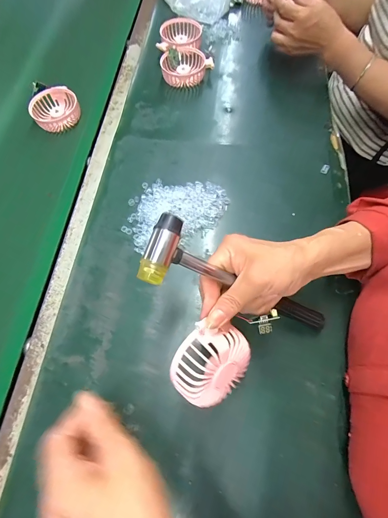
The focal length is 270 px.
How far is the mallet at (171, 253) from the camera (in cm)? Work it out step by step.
Edge pixels: (141, 258), (325, 319)
Real span ≈ 20.0 cm
Span in pixels = √((325 − 141)² + (319 − 258)²) = 194 px
Distance from the camera = focal length × real span / span in pixels = 270 × 20.0 / 194 = 27.8 cm
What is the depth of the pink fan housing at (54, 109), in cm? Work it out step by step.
Edge pixels: (27, 109), (80, 109)
Real span ≈ 10.1 cm
Span in pixels = 80 − 27 = 53 px
Distance from the camera = focal length × real span / span in pixels = 270 × 10.1 / 53 = 51.5 cm
